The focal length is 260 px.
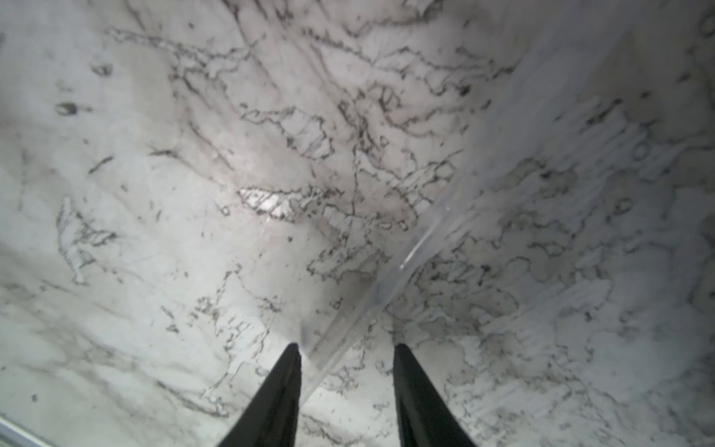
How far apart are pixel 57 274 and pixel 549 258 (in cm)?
17.3

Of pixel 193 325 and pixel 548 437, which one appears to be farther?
pixel 548 437

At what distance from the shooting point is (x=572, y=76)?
0.07m

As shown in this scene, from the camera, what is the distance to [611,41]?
0.224 ft

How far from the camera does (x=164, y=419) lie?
0.388 feet

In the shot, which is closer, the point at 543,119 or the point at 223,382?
the point at 543,119

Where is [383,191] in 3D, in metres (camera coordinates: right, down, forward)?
(0.008, -0.010, 0.082)

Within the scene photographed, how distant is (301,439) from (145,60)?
14.8 cm

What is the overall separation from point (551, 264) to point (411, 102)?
0.232ft

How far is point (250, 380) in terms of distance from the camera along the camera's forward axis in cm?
11.0

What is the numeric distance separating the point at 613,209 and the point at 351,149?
0.279ft

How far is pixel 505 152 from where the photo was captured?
78 mm

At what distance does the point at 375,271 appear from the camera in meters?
0.09

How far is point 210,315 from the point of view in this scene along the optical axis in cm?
9.8

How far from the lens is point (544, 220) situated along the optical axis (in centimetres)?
8.6

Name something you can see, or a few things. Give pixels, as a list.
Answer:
- thin clear rod (414, 257)

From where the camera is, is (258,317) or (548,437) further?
(548,437)

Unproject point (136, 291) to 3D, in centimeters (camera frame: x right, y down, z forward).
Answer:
(-8.1, 2.3, 9.4)
